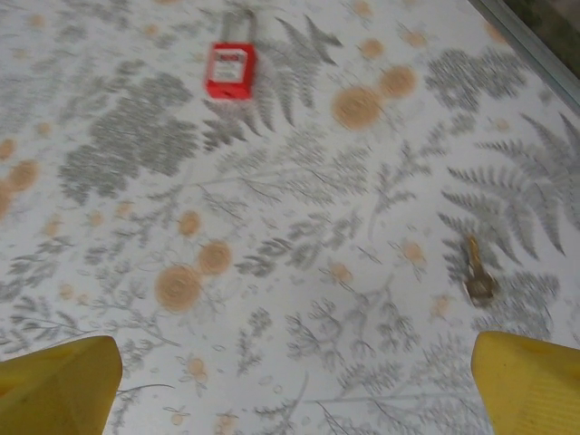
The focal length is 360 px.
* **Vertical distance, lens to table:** 28.5 cm
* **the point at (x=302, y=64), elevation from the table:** 0.0 cm
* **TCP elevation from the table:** 18.8 cm
